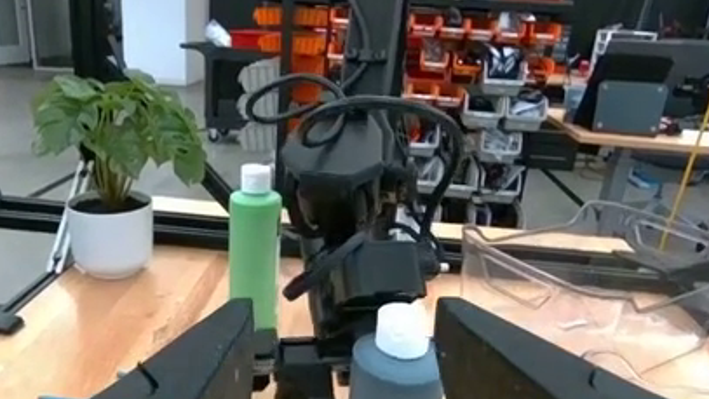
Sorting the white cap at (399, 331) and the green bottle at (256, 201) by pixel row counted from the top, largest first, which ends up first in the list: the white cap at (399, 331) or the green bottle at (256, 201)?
The white cap
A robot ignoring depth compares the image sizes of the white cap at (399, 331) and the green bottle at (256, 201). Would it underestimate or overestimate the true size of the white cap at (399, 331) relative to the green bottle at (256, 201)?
Overestimate
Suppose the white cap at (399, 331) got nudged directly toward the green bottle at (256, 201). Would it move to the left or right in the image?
Left
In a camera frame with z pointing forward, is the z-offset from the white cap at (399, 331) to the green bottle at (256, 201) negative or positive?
Positive
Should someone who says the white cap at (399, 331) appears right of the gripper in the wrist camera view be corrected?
No
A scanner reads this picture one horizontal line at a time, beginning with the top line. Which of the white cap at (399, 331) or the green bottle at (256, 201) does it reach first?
The green bottle
